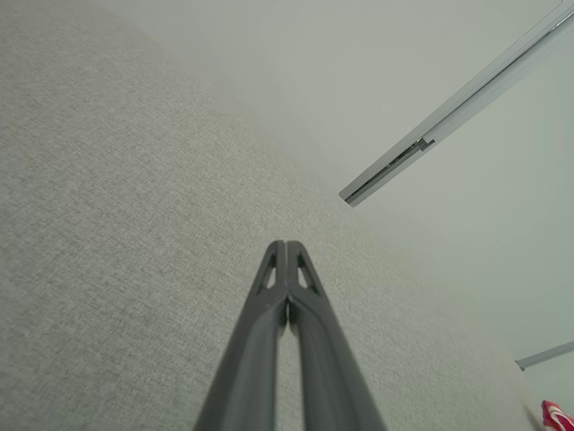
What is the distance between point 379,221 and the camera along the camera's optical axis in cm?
86.6

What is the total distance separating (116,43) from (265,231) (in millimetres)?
261

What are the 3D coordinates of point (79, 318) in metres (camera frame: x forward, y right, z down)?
(0.133, -0.097, 0.048)

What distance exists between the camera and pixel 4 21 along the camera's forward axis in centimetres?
22.7

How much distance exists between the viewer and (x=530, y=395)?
512 mm

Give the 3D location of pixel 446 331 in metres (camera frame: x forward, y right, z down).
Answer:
(0.393, 0.224, 0.163)

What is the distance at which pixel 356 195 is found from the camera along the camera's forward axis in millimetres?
840

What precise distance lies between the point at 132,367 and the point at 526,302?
122.0 cm

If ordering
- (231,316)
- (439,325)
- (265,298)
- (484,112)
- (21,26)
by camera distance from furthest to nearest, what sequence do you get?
(484,112), (439,325), (21,26), (231,316), (265,298)

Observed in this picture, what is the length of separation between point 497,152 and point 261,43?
625 mm

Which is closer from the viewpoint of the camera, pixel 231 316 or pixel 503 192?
pixel 231 316

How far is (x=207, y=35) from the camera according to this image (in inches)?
26.51

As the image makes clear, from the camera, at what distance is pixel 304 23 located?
631mm

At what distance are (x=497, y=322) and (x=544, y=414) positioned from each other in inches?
26.94

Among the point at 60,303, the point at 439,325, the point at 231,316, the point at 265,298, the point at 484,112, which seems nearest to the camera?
the point at 265,298

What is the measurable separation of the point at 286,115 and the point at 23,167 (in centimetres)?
63.8

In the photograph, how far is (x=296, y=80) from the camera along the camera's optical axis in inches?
27.27

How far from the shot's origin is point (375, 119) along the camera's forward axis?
713 millimetres

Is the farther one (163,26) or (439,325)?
(163,26)

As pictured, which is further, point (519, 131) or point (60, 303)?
point (519, 131)

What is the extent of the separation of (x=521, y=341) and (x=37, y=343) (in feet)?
4.659

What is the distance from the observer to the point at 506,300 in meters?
0.951

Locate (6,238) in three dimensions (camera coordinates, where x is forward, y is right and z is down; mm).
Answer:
(134, -132, 11)
